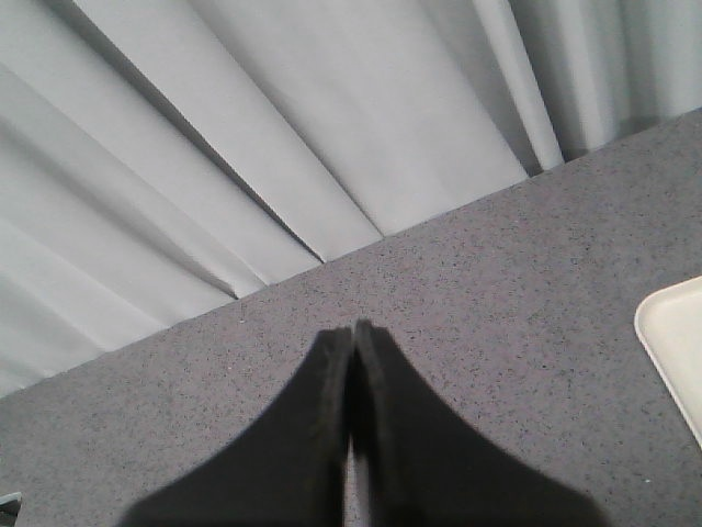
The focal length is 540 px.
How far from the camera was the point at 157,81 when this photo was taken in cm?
49.0

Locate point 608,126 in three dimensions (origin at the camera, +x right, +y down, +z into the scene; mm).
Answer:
(294, -129, 623)

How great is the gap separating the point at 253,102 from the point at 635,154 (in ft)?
1.360

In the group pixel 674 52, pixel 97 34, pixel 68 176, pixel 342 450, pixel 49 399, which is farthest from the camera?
pixel 49 399

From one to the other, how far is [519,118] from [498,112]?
0.081 ft

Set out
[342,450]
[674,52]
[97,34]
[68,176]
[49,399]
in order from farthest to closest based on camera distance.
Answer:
1. [49,399]
2. [68,176]
3. [674,52]
4. [97,34]
5. [342,450]

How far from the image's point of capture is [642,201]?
0.553 meters

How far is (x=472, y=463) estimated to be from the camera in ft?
0.222

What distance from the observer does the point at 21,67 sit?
48.3cm

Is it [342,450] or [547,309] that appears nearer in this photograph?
[342,450]

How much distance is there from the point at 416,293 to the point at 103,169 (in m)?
0.378

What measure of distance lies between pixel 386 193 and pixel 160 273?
1.016 feet

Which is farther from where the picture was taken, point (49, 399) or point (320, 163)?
point (49, 399)

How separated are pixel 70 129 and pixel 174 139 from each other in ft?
0.369

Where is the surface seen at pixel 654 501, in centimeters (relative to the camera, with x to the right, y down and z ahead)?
(21.9, 18.9, 39.1)

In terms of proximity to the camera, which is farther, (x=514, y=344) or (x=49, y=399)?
(x=49, y=399)

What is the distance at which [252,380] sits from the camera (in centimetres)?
64.7

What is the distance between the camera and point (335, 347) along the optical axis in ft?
0.355

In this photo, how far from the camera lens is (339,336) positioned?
11.4 centimetres

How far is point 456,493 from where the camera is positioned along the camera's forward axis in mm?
61

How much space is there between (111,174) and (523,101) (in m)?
0.462

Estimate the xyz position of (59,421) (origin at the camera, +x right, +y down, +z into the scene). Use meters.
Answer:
(-0.417, 0.260, 0.774)

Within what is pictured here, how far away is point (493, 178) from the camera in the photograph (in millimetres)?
641
